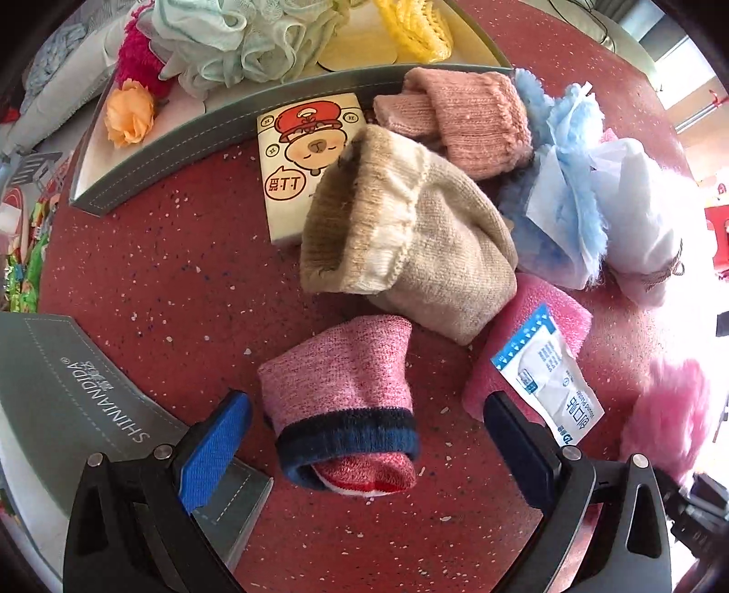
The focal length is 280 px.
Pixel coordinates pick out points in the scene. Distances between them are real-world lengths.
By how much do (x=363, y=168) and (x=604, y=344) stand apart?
177mm

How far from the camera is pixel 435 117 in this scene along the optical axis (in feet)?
0.303

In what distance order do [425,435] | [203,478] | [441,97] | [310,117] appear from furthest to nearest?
1. [425,435]
2. [310,117]
3. [441,97]
4. [203,478]

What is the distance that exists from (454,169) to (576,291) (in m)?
0.116

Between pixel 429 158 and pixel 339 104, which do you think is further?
pixel 339 104

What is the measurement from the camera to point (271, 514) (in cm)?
12.8

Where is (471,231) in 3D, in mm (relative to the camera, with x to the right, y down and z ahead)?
(37, -29, 92)

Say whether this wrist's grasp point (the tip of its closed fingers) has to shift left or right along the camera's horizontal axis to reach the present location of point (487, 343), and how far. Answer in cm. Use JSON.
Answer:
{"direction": "right", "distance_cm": 5.3}

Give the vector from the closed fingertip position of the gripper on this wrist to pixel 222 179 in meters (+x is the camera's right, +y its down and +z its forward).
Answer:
(-0.081, -0.109, 0.001)

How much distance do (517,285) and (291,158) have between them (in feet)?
0.378

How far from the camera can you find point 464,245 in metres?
0.089

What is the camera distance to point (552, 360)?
103 millimetres

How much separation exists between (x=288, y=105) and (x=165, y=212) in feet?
0.314

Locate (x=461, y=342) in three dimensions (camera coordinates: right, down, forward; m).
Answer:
(0.042, 0.014, 0.119)

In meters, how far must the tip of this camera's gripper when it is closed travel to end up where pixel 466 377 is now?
0.049

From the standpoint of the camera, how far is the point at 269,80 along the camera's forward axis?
113 millimetres

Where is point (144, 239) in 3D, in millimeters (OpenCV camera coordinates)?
(-138, -45, 130)

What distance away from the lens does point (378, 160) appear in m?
0.068

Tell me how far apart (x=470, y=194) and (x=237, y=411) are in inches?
4.52

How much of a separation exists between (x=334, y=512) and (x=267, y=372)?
3.56 inches

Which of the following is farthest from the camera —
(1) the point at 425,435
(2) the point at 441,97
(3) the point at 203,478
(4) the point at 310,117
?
(1) the point at 425,435

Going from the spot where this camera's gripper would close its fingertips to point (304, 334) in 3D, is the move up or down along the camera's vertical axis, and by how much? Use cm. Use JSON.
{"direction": "up", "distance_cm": 2.4}

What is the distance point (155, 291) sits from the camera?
0.129 metres

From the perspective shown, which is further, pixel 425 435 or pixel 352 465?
pixel 425 435

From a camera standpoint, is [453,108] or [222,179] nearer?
[453,108]

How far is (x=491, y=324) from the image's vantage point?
0.131m

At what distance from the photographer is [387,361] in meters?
0.096
